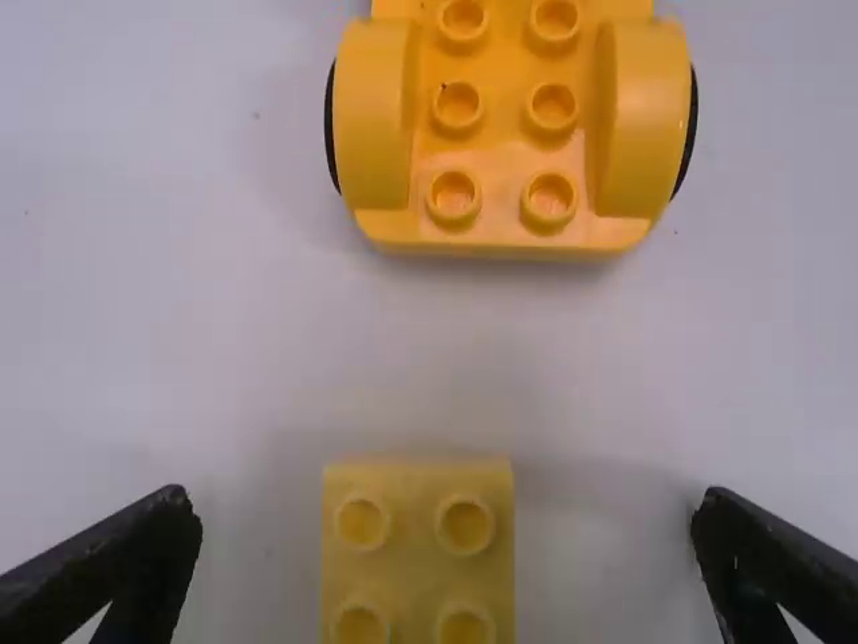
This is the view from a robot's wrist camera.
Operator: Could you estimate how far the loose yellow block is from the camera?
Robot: roughly 3.3 inches
